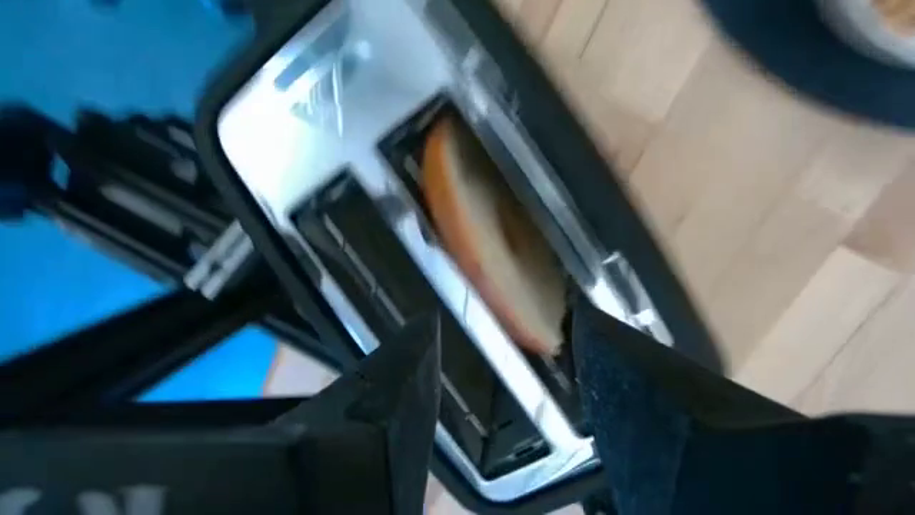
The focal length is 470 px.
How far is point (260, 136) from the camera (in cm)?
18.1
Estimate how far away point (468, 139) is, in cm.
16.5
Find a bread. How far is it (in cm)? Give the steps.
Position in the image: (486, 249)
Opposite edges: (424, 142), (562, 340)
Size in pixels = √((562 − 424)² + (340 − 142)²) = 241 px
Real size ≈ 8.9 cm
Distance = focal length × real size / size in pixels = 470 × 8.9 / 241 = 17.4 cm
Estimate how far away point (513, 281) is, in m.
0.17
